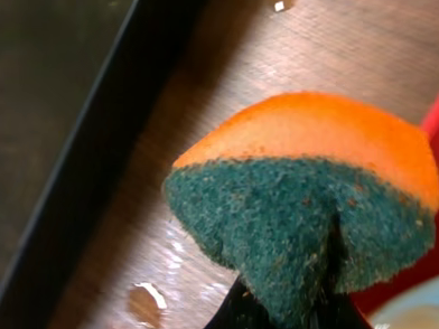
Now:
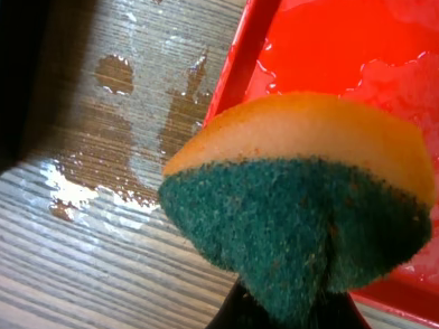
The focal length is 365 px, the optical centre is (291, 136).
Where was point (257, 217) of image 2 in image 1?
moved
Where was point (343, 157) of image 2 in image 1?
moved
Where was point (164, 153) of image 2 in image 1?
out of view
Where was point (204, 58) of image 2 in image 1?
hidden
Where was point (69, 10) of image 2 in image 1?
[118, 221]
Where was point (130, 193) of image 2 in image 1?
out of view
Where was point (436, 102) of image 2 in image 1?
out of view
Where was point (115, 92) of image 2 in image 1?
[141, 324]
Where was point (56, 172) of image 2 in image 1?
out of view
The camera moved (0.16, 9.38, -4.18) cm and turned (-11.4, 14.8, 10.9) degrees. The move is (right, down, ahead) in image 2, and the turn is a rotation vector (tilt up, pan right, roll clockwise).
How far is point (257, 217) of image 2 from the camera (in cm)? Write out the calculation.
In image 1: it moved, so can't triangulate
Depth by eye ~ 6.9 cm
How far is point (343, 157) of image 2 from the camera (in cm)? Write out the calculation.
In image 1: it moved, so can't triangulate
Depth by eye ~ 6.9 cm
